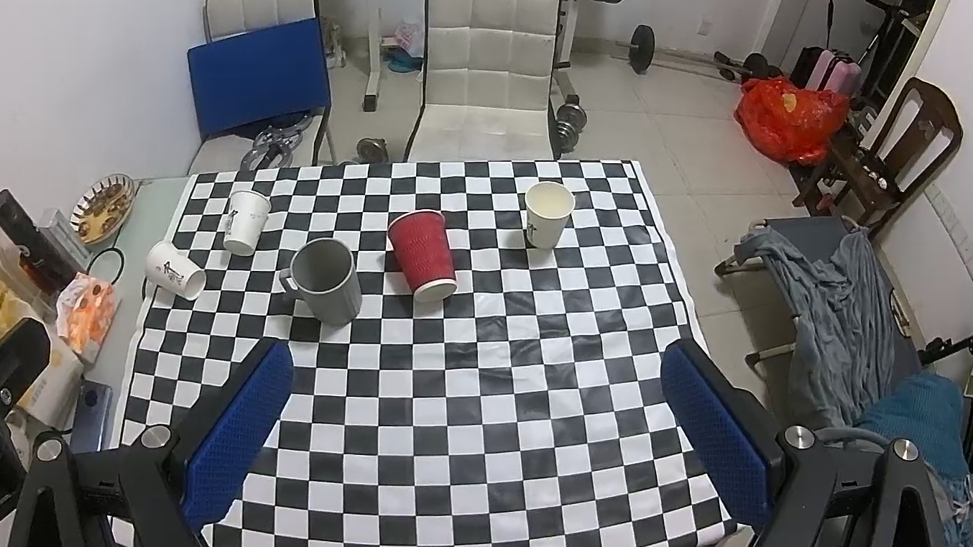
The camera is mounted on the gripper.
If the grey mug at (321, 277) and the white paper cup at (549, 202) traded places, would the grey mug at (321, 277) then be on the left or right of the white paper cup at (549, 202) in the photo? Right.
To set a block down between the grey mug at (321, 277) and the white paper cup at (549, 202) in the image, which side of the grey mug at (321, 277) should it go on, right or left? Right.
